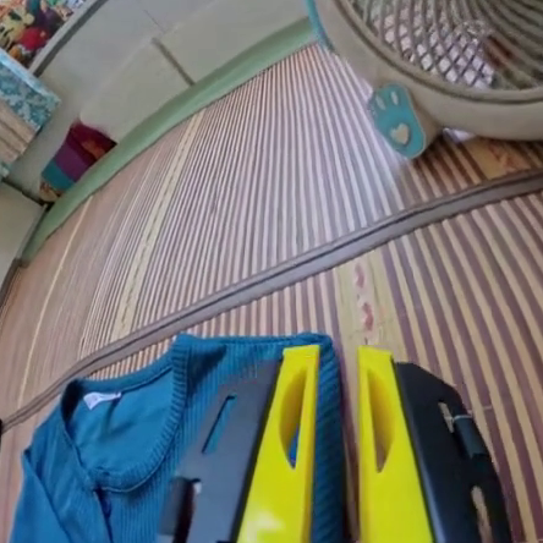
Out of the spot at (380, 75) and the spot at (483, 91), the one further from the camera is the spot at (380, 75).
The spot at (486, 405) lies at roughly 20.2 cm from the camera.
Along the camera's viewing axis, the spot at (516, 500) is 14.9 cm out.
